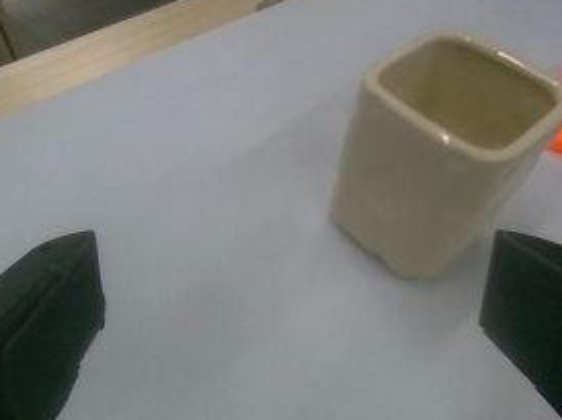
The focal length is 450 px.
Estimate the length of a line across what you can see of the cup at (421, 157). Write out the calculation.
Real size ≈ 12.5 cm
Endpoints: (357, 243), (501, 51)
Apparent size = √((501 - 357)² + (243 - 51)²) = 240 px
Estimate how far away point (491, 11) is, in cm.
46.0
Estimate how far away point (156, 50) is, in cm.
44.2
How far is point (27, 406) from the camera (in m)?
0.07
